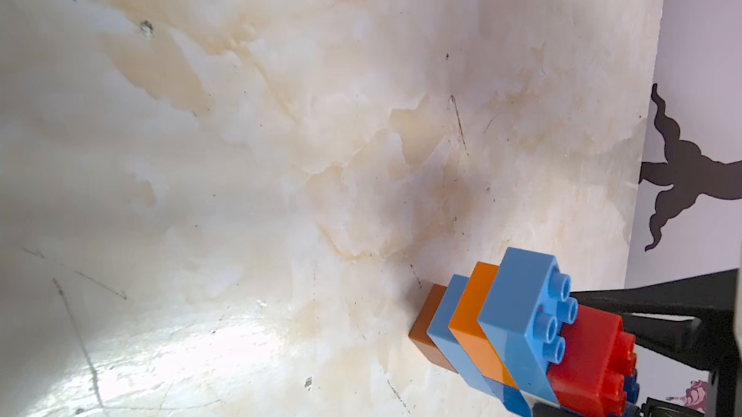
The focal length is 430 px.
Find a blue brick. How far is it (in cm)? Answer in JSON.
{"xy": [530, 307], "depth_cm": 14.5}
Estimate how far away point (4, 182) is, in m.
0.089
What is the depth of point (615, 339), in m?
0.161
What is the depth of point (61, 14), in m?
0.093
